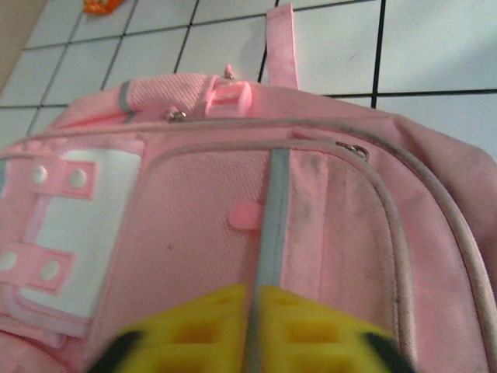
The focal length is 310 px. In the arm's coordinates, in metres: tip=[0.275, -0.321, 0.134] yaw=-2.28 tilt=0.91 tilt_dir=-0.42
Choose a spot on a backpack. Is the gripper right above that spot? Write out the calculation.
Backpack: at (172, 189)
Where the gripper would land: (315, 308)
Error right in the picture ≈ -0.063 m
Error up in the picture ≈ 0.061 m
Picture right, in the arm's axes = (cos(yaw), sin(yaw)) = (cos(-2.28), sin(-2.28)) = (-0.651, -0.759)
Picture up, in the arm's axes = (-sin(yaw), cos(yaw)) = (0.759, -0.651)
Move = error right × picture right + error up × picture up = -0.063 × (-0.651, -0.759) + 0.061 × (0.759, -0.651) = (0.087, 0.008) m
Goal = tip + move = (0.275, -0.321) + (0.087, 0.008) = (0.362, -0.313) m
Distance to move = √(0.087² + 0.008²) = 0.087 m
Lined up (within 0.02 m)? 0.087 ≥ 0.02, so no
